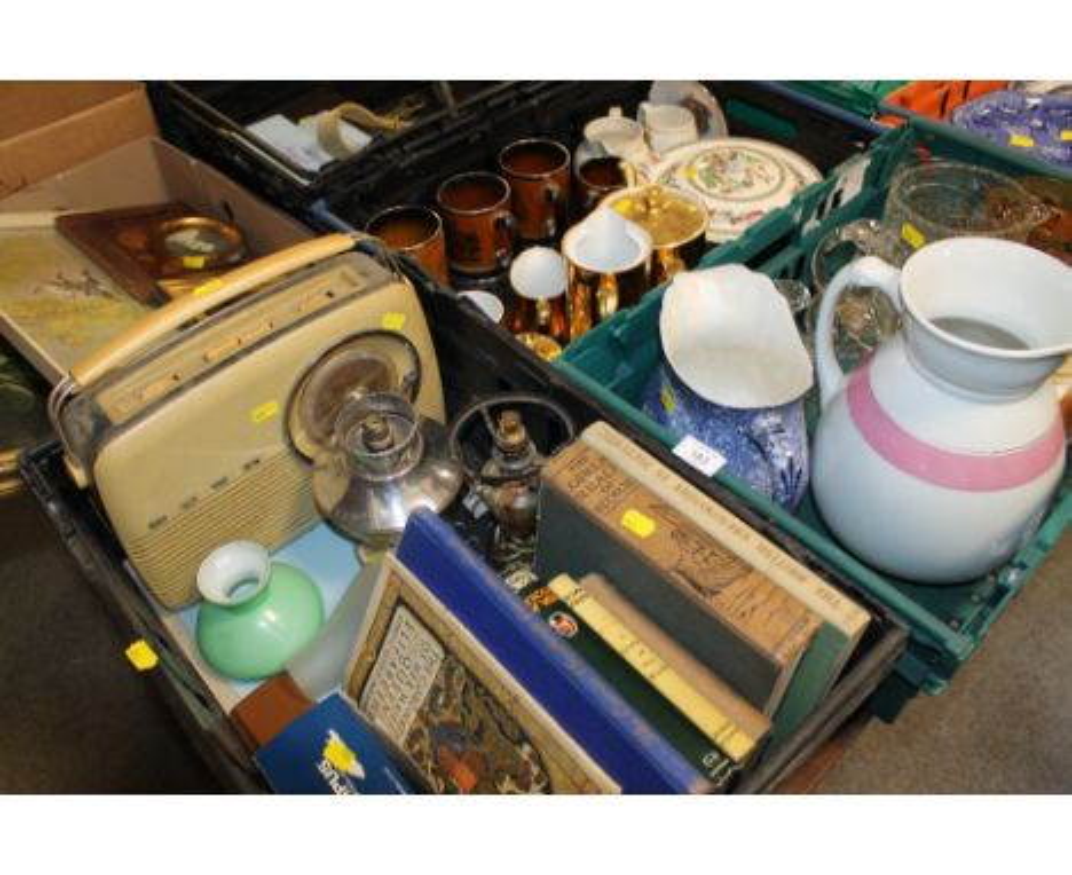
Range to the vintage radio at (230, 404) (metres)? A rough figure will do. Approx. 0.86 metres.
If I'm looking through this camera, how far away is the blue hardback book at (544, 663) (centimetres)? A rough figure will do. Approx. 72 centimetres.
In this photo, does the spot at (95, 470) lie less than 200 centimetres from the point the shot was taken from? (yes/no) Yes.
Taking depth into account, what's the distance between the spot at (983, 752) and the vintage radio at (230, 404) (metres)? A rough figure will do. Approx. 0.79 metres.
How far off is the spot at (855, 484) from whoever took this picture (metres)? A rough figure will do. Approx. 0.81 metres.
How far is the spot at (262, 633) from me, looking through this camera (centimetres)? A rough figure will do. Approx. 90 centimetres.
